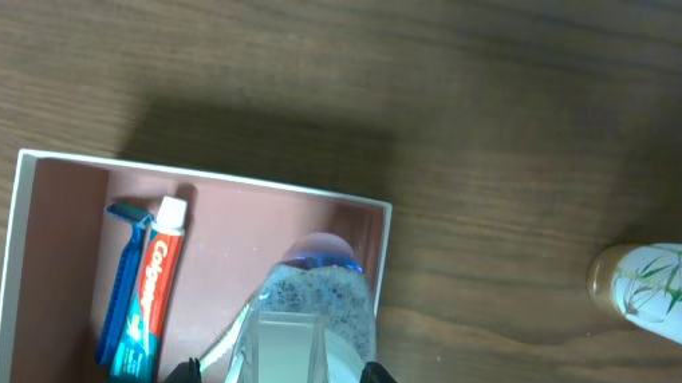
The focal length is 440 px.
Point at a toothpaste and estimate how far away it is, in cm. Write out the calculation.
Pixel: (134, 362)
Endpoints: (132, 292), (168, 299)
Size in the image = √((168 - 132)² + (299 - 292)²) = 37 px
Physical size ≈ 2.4 cm
Depth = focal length × physical size / size in the image = 440 × 2.4 / 37 = 28.5 cm
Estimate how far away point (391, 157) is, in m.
0.289
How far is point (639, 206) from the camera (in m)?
0.272
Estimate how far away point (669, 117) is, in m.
0.268
